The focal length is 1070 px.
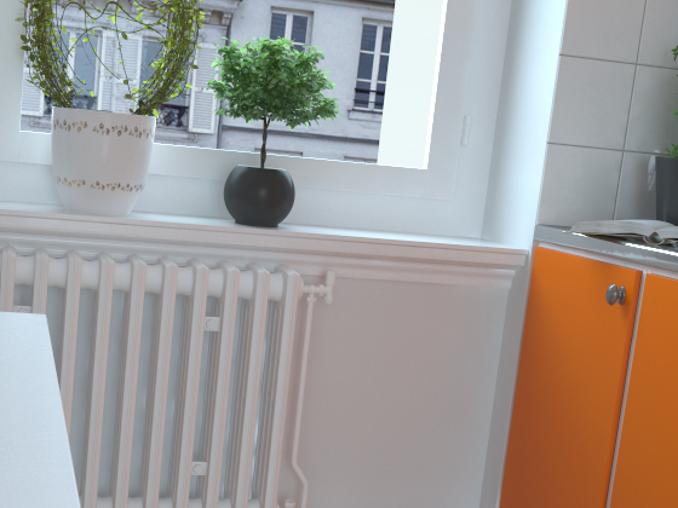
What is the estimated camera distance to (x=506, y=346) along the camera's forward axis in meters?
2.48

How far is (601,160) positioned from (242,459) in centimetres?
102

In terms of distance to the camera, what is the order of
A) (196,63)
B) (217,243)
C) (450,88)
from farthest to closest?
(450,88), (196,63), (217,243)

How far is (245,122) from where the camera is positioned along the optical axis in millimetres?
2442

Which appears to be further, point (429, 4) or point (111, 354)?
point (429, 4)

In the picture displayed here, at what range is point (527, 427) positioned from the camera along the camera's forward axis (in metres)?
2.36

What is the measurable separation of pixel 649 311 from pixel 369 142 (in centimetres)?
83

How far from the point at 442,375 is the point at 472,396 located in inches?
3.7

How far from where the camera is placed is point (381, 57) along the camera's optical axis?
2519 millimetres

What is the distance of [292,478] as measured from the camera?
2.40 meters

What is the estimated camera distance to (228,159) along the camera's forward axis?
2429mm

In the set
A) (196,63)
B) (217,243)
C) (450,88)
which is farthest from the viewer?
(450,88)

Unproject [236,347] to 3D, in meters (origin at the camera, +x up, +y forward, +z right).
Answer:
(-0.20, 2.32, -0.22)

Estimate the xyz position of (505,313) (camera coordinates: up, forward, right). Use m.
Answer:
(-0.14, 2.50, 0.38)

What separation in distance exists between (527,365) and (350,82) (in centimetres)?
76

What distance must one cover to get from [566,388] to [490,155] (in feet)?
2.21

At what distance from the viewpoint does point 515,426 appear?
7.91 feet

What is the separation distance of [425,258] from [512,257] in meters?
0.21

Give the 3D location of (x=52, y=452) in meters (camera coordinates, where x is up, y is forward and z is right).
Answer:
(-0.13, 0.67, -0.18)

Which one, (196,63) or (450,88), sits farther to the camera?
(450,88)

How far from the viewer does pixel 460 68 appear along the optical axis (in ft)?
8.42

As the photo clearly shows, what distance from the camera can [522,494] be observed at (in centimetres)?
235
